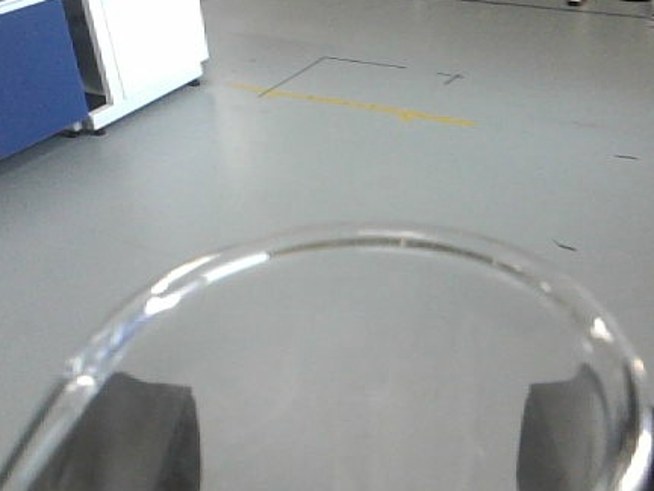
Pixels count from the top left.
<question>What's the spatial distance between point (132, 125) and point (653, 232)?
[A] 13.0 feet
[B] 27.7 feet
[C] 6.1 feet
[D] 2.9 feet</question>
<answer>[C]</answer>
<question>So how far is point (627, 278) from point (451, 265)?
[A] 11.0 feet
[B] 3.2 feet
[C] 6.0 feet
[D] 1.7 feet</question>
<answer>[C]</answer>
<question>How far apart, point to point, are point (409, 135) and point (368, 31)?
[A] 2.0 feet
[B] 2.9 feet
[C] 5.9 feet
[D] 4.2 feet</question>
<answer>[D]</answer>
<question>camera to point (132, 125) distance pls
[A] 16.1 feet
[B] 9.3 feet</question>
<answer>[B]</answer>
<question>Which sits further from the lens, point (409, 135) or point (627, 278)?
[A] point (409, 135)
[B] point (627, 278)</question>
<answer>[A]</answer>
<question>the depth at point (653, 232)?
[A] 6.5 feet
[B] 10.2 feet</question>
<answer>[A]</answer>
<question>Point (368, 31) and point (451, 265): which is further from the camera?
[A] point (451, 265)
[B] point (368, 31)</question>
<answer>[B]</answer>
